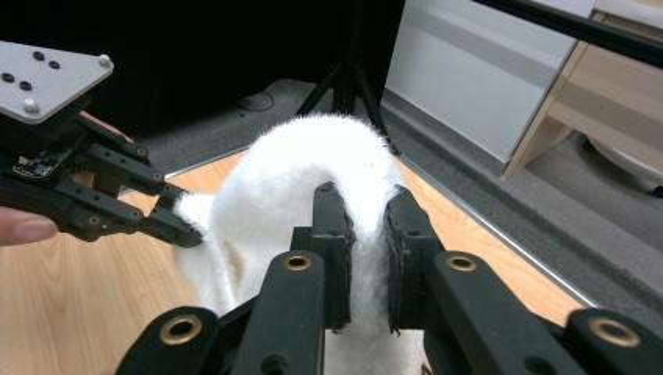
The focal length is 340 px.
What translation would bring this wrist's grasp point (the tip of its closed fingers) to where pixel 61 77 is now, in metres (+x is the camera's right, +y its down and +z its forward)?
(-0.144, -0.062, 0.056)

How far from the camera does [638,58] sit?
718mm

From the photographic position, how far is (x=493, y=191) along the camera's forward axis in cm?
136.8

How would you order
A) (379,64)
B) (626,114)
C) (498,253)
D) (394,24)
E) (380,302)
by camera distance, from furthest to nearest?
(379,64)
(394,24)
(626,114)
(498,253)
(380,302)

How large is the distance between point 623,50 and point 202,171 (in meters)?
0.896

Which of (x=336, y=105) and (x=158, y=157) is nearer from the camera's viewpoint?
(x=158, y=157)

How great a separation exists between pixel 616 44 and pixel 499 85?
557 millimetres

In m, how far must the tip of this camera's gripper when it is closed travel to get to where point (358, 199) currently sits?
0.013

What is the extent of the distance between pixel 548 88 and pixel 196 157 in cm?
136.9

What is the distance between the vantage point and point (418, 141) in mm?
1576

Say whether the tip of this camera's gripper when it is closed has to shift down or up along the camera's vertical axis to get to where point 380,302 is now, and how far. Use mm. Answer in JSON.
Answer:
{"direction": "down", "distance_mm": 23}

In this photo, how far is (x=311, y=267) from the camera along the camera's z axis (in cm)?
6.8

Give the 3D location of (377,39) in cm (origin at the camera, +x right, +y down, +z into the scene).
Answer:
(18.8, -59.3, 136.2)

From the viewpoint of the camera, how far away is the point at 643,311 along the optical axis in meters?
1.036

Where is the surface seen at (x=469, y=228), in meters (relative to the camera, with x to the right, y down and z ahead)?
(0.188, 0.057, 0.459)

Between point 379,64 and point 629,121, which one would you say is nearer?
point 629,121

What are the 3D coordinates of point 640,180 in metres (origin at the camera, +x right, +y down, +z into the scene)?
(1.348, -0.029, 1.470)

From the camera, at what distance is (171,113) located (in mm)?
1449

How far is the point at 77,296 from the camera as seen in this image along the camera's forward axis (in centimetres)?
35.5

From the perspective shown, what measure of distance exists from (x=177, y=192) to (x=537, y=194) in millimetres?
1469

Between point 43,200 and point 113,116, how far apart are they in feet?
4.383

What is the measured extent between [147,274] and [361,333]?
0.368 metres

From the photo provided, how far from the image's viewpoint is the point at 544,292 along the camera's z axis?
1.305 feet

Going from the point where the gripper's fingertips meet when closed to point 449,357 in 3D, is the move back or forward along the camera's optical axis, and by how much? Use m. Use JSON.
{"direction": "back", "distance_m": 0.048}

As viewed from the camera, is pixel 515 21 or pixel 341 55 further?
pixel 341 55

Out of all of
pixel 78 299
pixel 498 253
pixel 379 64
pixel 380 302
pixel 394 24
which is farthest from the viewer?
pixel 379 64

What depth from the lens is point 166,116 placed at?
4.750ft
